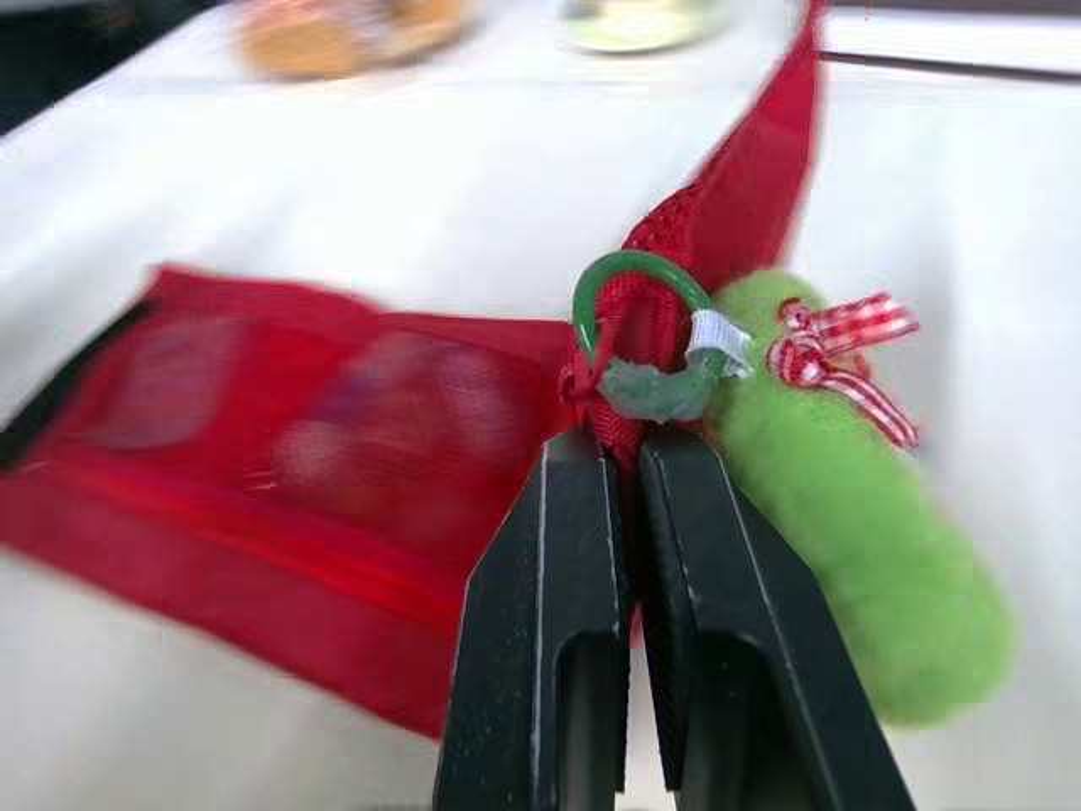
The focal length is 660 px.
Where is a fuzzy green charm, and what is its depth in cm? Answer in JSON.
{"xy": [918, 607], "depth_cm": 8.5}
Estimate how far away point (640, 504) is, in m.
0.078
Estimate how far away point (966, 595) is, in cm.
8.5
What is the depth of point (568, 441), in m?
0.083
